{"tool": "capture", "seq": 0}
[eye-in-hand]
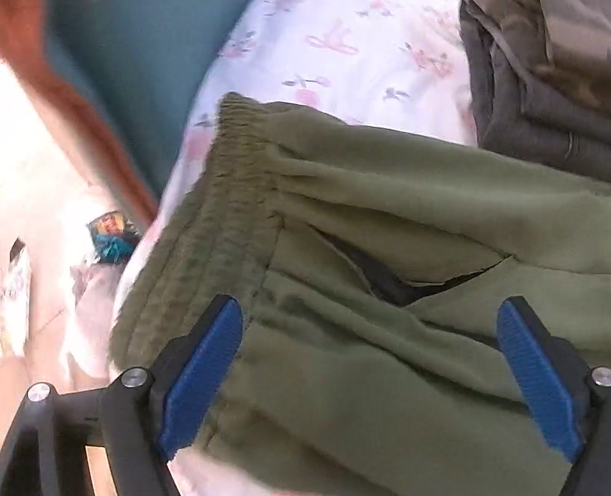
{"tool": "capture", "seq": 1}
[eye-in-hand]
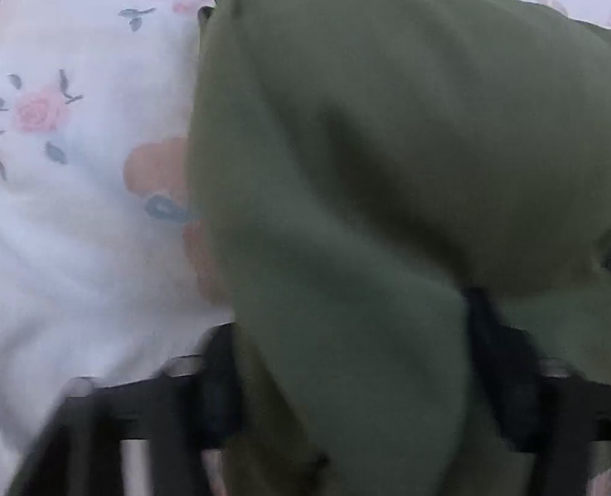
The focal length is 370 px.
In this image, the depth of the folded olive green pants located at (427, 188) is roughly 8.8 centimeters.
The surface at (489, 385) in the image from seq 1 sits 8.0 centimeters from the camera.
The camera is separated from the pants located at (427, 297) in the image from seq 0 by 17.9 centimeters.
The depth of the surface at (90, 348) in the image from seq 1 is 10.2 centimeters.
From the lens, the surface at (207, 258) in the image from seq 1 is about 11.5 centimeters away.
